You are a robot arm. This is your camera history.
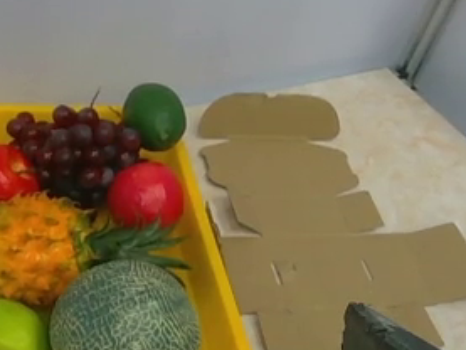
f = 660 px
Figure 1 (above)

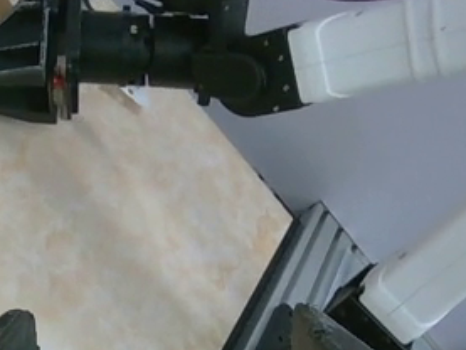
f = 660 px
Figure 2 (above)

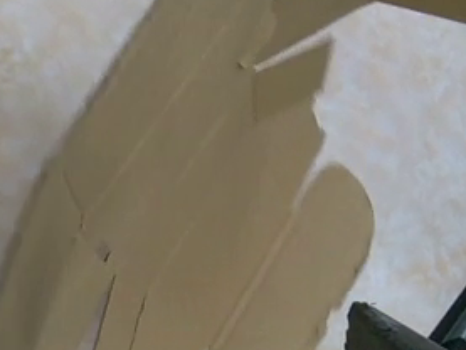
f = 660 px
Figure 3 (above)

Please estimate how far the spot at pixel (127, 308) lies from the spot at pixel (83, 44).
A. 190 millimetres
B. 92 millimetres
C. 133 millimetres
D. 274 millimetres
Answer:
A
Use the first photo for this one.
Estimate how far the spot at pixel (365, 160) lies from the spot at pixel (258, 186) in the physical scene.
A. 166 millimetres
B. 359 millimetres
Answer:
A
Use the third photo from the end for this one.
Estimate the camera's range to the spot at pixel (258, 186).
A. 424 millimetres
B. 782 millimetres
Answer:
B
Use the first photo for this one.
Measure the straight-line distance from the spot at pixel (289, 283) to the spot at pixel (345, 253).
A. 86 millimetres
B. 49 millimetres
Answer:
A
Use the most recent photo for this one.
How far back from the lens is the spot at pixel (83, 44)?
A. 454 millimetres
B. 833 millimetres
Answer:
A
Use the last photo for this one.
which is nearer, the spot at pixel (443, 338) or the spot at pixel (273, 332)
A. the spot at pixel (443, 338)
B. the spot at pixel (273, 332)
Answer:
B
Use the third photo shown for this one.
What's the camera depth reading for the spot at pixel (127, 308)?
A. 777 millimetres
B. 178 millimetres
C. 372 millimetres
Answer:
C
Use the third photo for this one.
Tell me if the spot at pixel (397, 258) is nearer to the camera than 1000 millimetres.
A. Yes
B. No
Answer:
A
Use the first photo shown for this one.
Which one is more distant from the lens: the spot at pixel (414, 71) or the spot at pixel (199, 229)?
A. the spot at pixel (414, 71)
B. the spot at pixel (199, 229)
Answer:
A
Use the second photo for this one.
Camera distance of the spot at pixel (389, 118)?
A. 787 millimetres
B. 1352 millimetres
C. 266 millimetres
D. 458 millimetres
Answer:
A
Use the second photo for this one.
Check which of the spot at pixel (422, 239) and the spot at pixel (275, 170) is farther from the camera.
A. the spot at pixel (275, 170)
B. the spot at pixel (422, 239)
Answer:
A
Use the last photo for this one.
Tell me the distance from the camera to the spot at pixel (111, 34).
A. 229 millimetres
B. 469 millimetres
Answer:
B
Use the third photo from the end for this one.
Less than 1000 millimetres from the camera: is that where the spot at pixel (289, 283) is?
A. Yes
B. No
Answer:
A
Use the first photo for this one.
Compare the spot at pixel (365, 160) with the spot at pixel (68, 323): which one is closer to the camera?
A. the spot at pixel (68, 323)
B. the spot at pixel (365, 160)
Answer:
A
